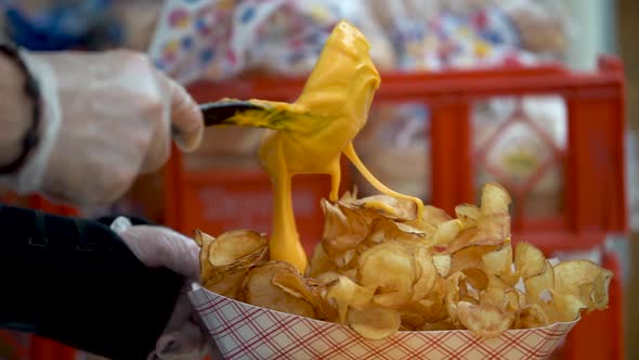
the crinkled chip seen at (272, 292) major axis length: 0.049 m.
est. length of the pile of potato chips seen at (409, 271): 0.253 m.
